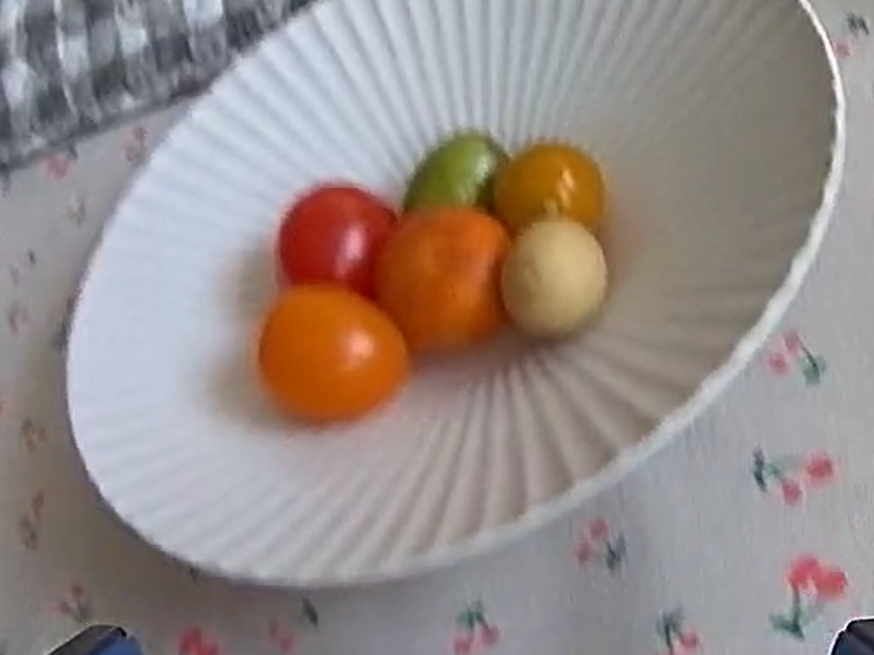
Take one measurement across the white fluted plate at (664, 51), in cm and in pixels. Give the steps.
Real size ≈ 21.0 cm
Edges: (107, 501), (801, 0)
Apparent size = sqrt((801 - 107)^2 + (501 - 0)^2) = 856 px
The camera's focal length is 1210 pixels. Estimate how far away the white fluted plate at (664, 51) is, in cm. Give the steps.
Depth = focal length * real size / apparent size = 1210 * 21.0 / 856 = 29.7 cm
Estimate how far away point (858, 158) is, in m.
0.300
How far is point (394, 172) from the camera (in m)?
0.356
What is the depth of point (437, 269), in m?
0.293
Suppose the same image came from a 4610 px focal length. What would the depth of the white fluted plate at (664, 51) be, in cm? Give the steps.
Depth = focal length * real size / apparent size = 4610 * 21.0 / 856 = 113.1 cm
